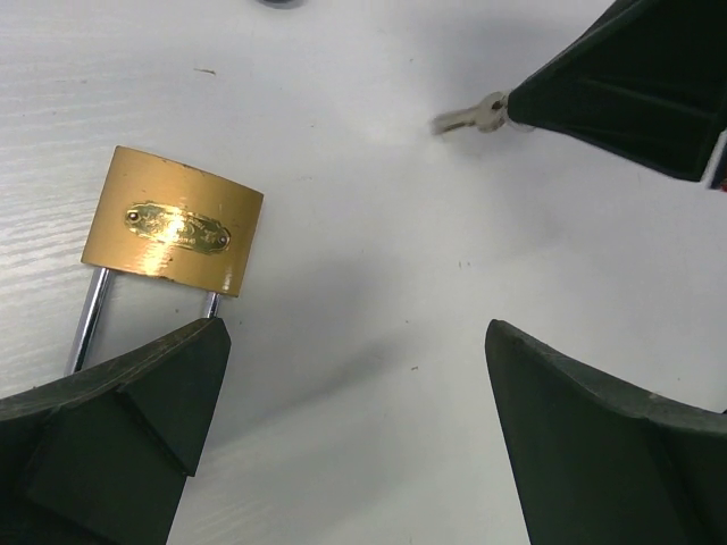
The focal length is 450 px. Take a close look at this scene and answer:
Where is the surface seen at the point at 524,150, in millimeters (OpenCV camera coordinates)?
(97, -78, 275)

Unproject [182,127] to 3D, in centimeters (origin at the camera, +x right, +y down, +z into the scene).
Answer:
(-7.7, -6.2, 18.4)

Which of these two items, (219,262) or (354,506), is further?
(354,506)

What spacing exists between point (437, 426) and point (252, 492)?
0.099m

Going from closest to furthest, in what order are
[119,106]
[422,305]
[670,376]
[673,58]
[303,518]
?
[673,58], [119,106], [303,518], [422,305], [670,376]

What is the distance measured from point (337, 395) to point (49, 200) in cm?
14.2

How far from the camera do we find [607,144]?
169mm

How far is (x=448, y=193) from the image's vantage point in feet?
0.806

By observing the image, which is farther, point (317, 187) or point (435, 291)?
point (435, 291)

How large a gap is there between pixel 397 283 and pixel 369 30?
131 millimetres

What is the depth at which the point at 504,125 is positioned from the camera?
0.879ft

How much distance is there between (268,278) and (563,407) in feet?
0.457

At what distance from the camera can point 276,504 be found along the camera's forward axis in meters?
0.195

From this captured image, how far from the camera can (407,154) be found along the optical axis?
0.769 feet

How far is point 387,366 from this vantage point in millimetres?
224

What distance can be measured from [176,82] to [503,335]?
16.3 centimetres

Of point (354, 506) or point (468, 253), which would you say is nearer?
point (354, 506)

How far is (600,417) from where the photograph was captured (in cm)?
7.6

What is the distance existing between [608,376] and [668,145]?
106 mm

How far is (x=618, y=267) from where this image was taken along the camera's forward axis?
31.4 cm

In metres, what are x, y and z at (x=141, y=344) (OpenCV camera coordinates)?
(-0.089, 0.027, 0.173)

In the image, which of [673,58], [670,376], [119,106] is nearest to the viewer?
[673,58]

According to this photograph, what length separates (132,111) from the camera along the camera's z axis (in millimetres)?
175
